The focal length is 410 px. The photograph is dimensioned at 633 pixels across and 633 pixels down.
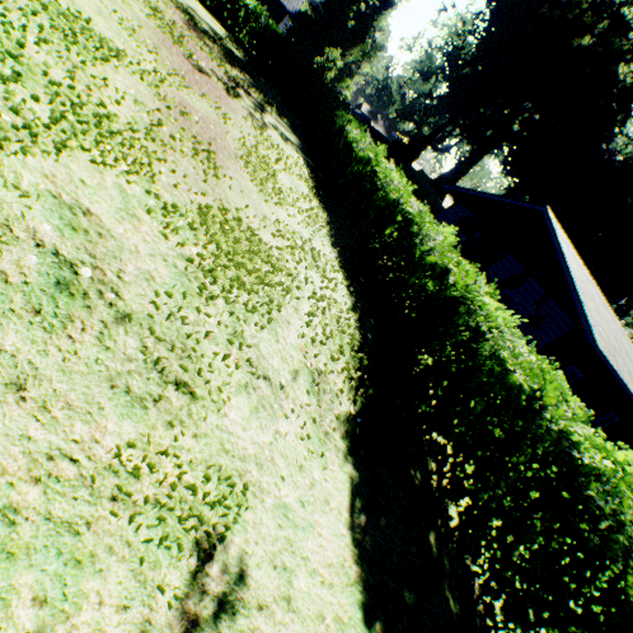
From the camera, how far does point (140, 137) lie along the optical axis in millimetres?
6122

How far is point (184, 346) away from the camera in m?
4.67

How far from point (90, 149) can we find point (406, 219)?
8.69 metres

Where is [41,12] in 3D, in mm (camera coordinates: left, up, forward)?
(4606, 5092, 6560)

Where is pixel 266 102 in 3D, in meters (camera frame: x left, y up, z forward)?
(2.22, 9.39, 17.51)

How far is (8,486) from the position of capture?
9.93ft

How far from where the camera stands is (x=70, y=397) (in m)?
3.70

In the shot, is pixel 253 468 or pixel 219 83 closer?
pixel 253 468

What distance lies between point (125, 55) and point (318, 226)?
5.73m

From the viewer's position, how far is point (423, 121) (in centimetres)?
7245

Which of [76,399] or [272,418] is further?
[272,418]

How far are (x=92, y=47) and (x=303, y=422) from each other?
7645 millimetres

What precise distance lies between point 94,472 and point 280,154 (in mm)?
11778

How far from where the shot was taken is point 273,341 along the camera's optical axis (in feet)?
19.6

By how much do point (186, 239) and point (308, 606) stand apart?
4541 millimetres

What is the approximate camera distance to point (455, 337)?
27.3 feet

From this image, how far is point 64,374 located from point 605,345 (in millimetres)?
16666

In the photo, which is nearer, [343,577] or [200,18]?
[343,577]

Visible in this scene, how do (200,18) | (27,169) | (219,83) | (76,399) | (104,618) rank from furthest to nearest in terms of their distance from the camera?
(200,18) > (219,83) > (27,169) > (76,399) > (104,618)

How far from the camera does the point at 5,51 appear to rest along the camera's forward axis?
15.8 ft

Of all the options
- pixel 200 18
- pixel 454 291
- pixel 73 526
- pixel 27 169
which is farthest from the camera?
pixel 200 18

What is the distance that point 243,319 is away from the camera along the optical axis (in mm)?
5427

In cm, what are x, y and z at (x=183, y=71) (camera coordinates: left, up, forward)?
(374, 687, 1114)
